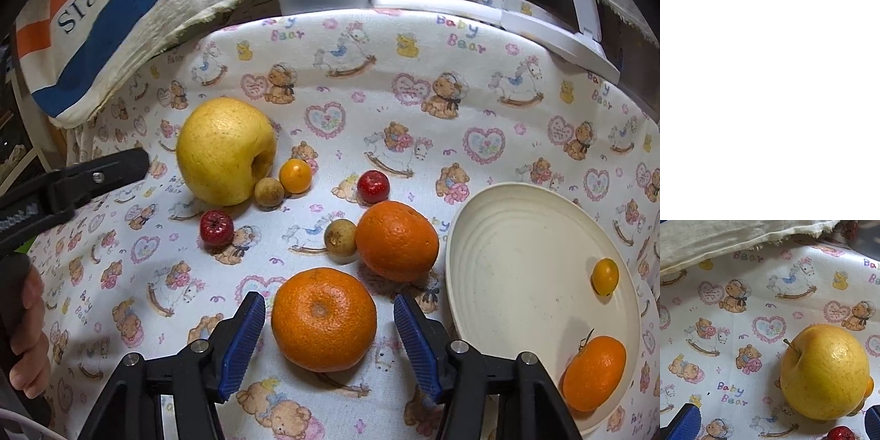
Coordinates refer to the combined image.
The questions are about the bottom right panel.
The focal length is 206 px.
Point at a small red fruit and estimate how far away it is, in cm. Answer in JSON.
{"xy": [841, 439], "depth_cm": 16.4}
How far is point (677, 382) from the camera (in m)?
0.22
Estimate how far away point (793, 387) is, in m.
0.17
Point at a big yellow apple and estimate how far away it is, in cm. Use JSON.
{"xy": [825, 372], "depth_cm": 15.4}
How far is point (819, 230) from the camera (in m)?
0.15
